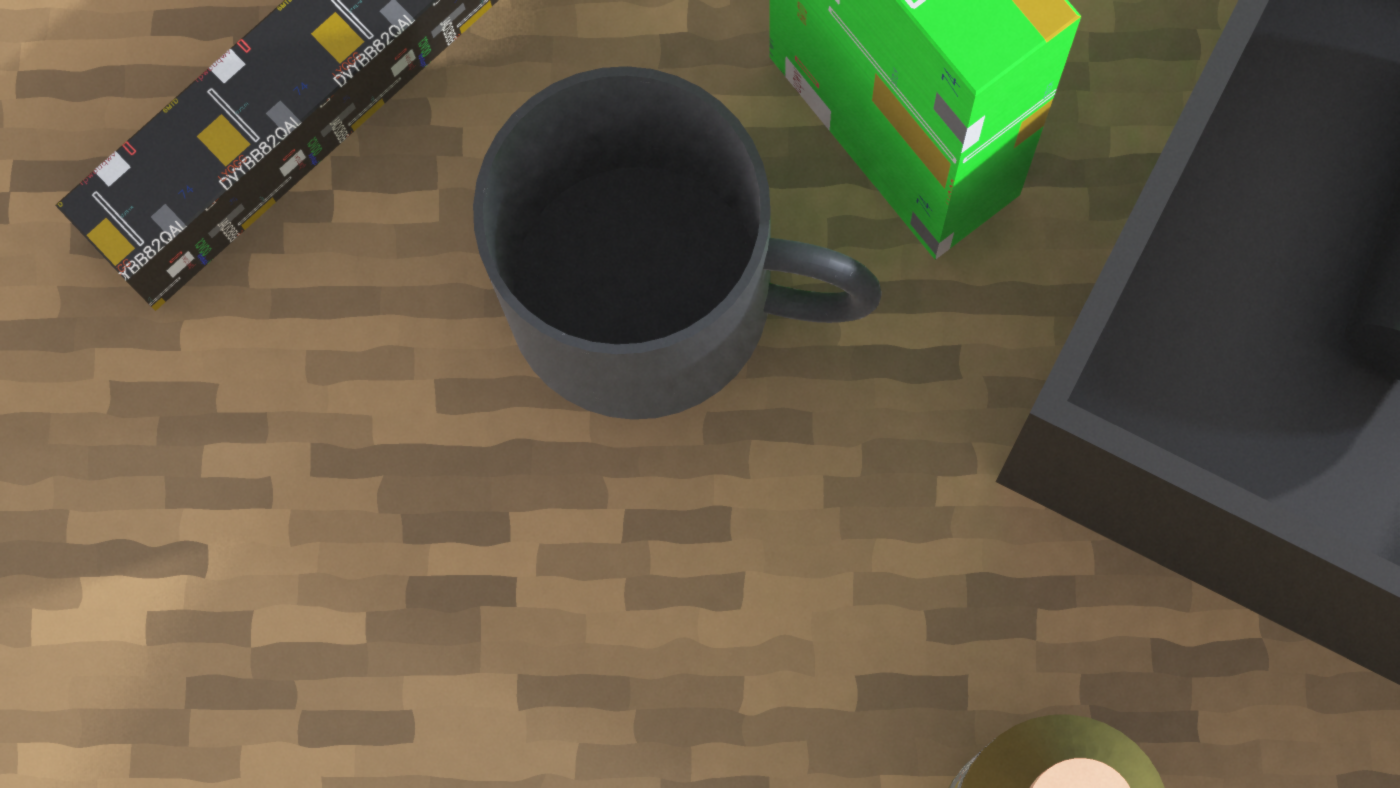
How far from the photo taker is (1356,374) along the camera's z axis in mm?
896

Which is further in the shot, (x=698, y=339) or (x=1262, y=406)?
(x=1262, y=406)

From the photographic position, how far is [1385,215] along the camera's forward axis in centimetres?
90.7

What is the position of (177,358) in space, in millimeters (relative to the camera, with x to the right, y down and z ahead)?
(-177, -12, 910)

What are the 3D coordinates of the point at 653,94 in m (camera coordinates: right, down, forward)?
(-0.014, -0.093, 0.834)

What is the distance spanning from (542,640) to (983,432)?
0.533 ft

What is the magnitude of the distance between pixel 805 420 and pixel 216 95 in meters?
0.22

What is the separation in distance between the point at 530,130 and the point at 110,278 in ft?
0.58

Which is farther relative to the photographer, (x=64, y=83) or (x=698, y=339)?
(x=64, y=83)

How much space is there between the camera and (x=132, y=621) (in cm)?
89.3

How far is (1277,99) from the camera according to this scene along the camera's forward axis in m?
0.92

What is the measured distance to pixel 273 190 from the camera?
90.9 cm

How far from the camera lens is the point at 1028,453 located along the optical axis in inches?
32.64

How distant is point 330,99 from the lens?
884 mm

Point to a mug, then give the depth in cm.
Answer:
(641,243), 91.0 cm

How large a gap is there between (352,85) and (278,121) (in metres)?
0.03

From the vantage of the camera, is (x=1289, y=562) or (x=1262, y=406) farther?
(x=1262, y=406)

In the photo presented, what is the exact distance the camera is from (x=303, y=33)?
88.5 cm
